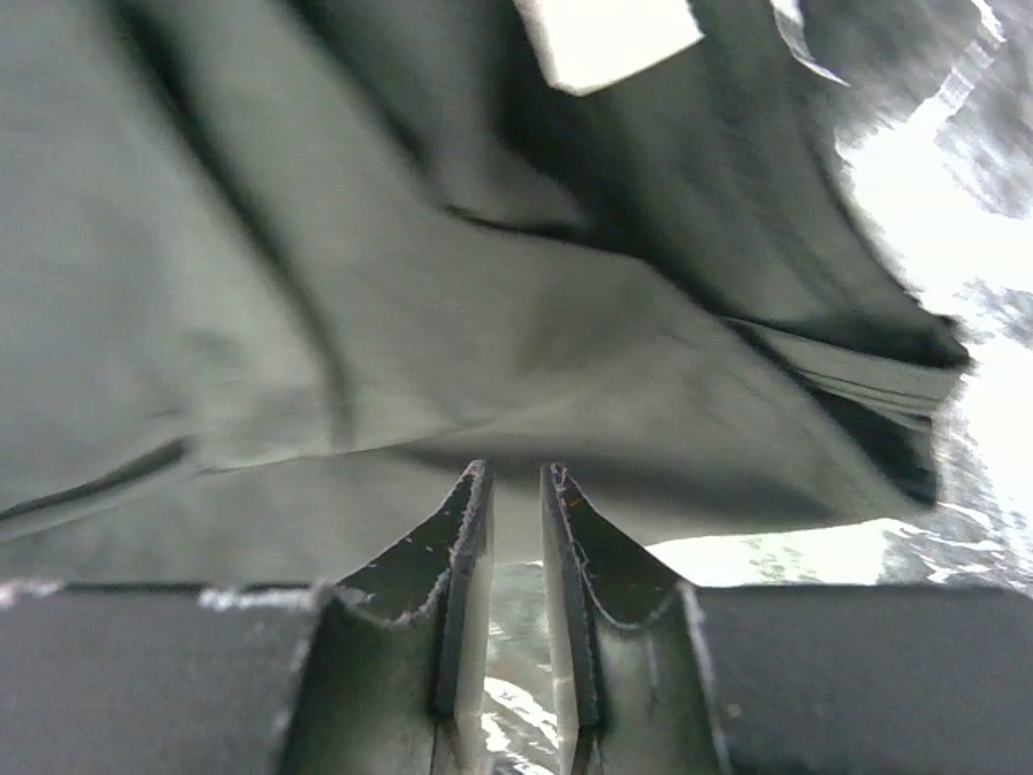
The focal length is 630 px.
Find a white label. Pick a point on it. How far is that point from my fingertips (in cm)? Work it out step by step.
Where the fingertips would meet: at (515, 477), depth ≈ 14.9 cm
White label: at (593, 44), depth ≈ 11.5 cm
Forward = object depth − fingertip depth = 11.5 − 14.9 = -3.4 cm
Right of the fingertips ≈ 1.5 cm
Down from the fingertips ≈ -8.4 cm
Straight-line distance = √(forward² + right² + down²) = √((-3.4)² + 1.5² + (-8.4)²) = 9.2 cm
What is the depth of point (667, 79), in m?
0.116
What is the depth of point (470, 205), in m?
0.141
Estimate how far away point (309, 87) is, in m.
0.134
